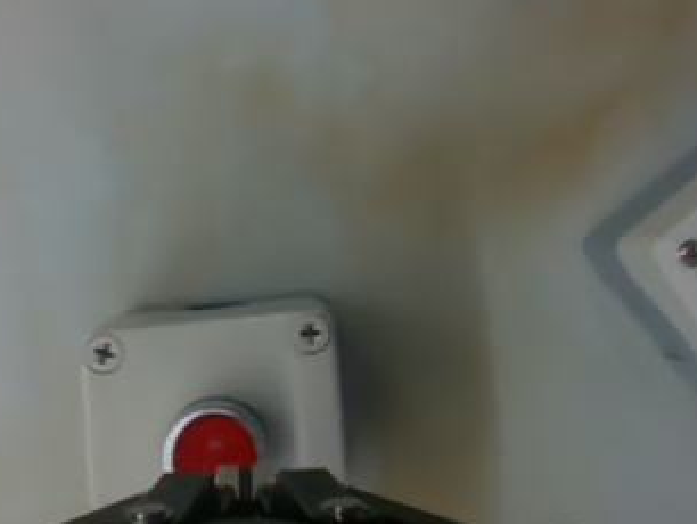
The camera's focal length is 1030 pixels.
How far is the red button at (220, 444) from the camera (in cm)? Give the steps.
Actual size ≈ 2.2 cm
Edges: (176, 444), (256, 444)
Apparent size = 256 − 176 = 80 px
Distance = focal length × actual size / apparent size = 1030 × 2.2 / 80 = 28.3 cm
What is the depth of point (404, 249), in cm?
37.4
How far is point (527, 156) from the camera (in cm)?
37.5
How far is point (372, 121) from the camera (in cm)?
37.6
